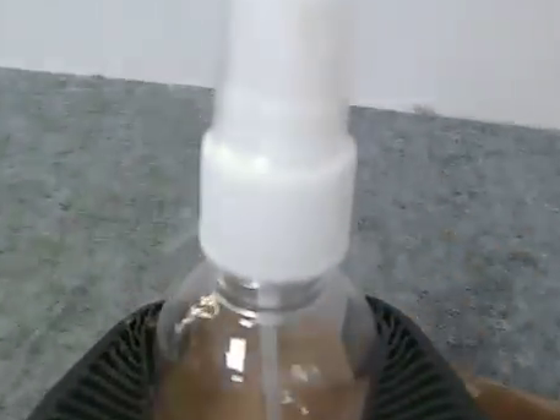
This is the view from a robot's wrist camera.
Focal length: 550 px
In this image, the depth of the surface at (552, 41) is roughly 28.0 cm.
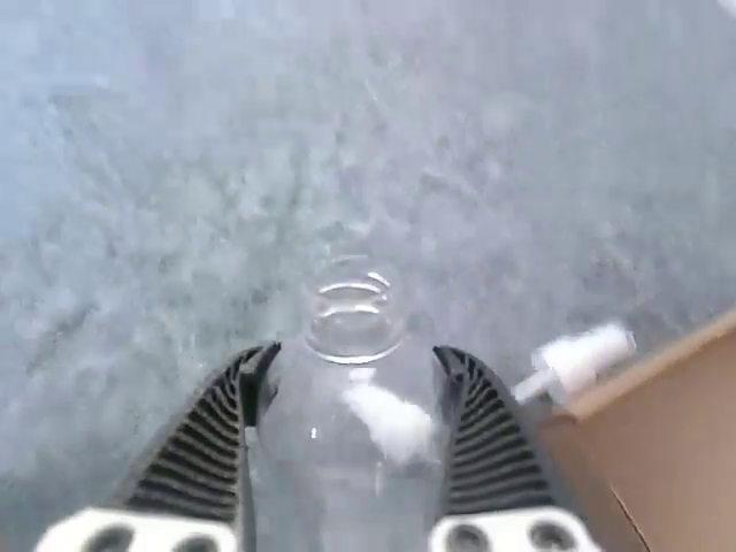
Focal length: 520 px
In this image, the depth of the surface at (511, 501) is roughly 8.5 cm.
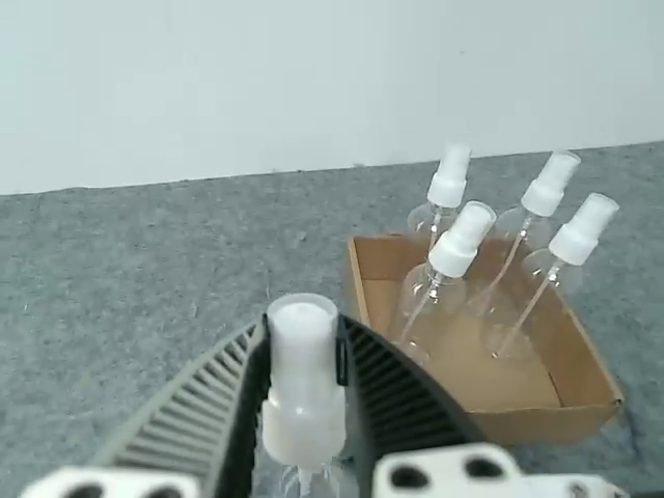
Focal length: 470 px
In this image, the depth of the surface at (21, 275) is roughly 39.5 cm.
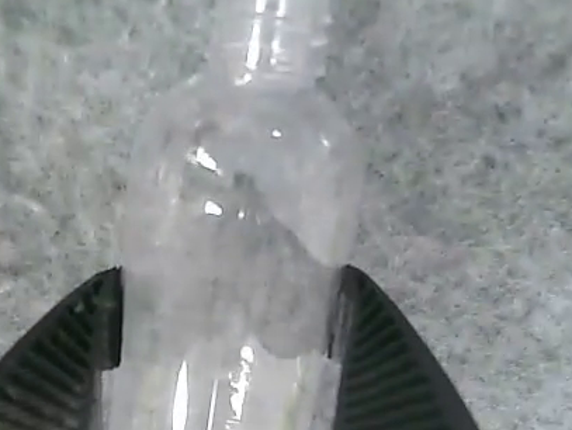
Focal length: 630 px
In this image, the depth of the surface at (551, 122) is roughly 13.3 cm.
